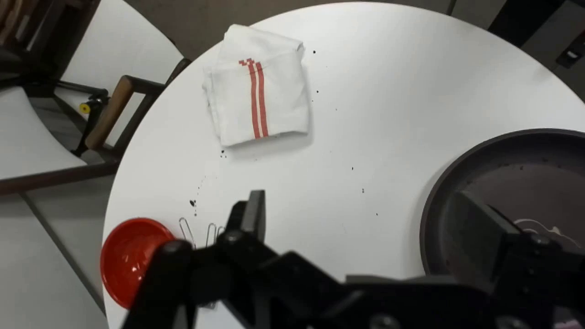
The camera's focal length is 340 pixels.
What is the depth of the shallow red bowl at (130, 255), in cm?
60.0
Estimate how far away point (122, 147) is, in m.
1.026
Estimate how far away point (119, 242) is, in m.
0.628
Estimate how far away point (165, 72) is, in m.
1.117
